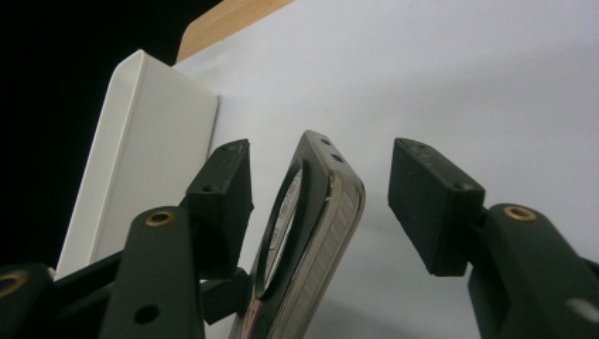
**Which object has the greater depth, point (315,103) or point (165,252)?**
point (315,103)

**For the log: distance between point (315,103) and the case near (311,233) in cm? A rough figure will do. Number only.**
20

**Who's closer to the camera, the case near (311,233) or point (140,117)?**
case near (311,233)

